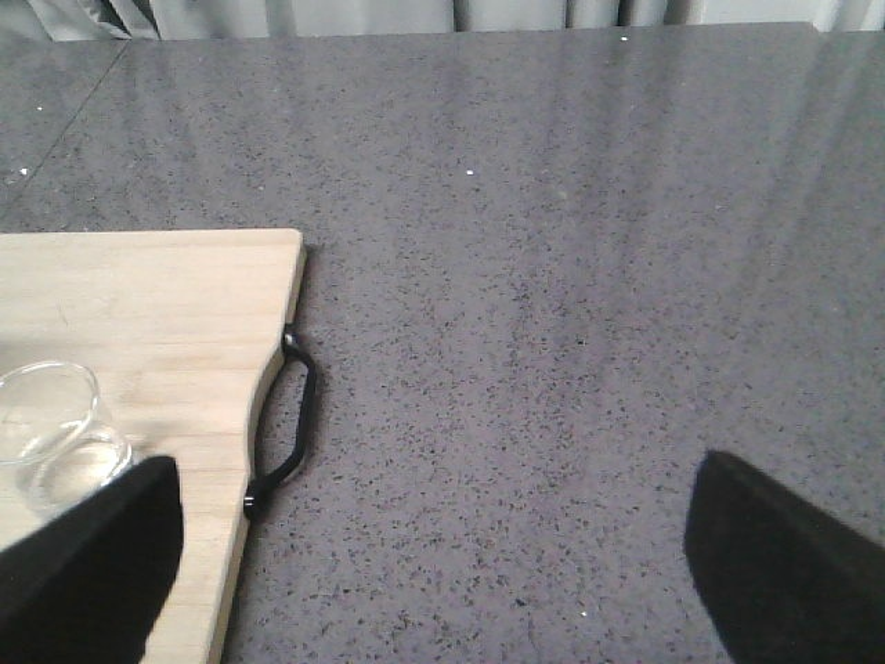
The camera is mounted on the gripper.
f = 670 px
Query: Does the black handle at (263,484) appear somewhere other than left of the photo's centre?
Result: no
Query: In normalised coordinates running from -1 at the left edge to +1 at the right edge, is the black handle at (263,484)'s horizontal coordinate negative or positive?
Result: negative
